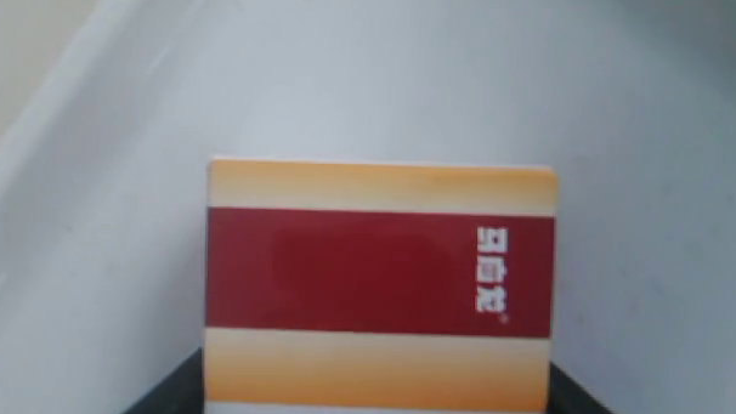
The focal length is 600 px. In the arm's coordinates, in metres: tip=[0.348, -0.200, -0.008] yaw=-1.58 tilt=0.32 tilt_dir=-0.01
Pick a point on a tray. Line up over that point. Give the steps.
Tray: at (408, 68)
Spot straight below the gripper: (378, 393)
Offset right in the picture ≈ 0.006 m
Offset up in the picture ≈ 0.067 m
Picture right, in the arm's axes = (cos(yaw), sin(yaw)) = (cos(-1.58), sin(-1.58)) = (-0.009, -1.000)
Picture up, in the arm's axes = (-sin(yaw), cos(yaw)) = (1.000, -0.009)
Move = offset right · picture right + offset up · picture up = 0.006 · (-0.009, -1.000) + 0.067 · (1.000, -0.009) = (0.067, -0.007) m
Goal = tip + move = (0.348, -0.200) + (0.067, -0.007) = (0.415, -0.207) m
Distance to move = √(0.067² + (-0.007)²) = 0.067 m
Lined up before moving (within 0.02 m)? 0.067 ≥ 0.02, so no
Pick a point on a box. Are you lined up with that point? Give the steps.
Box: at (379, 284)
Spot straight below the gripper: (378, 393)
Offset right in the picture ≈ 0.000 m
Offset up in the picture ≈ 0.024 m
Picture right, in the arm's axes = (cos(yaw), sin(yaw)) = (cos(-1.58), sin(-1.58)) = (-0.009, -1.000)
Picture up, in the arm's axes = (-sin(yaw), cos(yaw)) = (1.000, -0.009)
Move = offset right · picture right + offset up · picture up = 0.000 · (-0.009, -1.000) + 0.024 · (1.000, -0.009) = (0.024, 0.000) m
Goal = tip + move = (0.348, -0.200) + (0.024, 0.000) = (0.372, -0.200) m
Distance to move = √(0.024² + 0.000²) = 0.024 m
Lined up (within 0.02 m)? 0.024 ≥ 0.02, so no
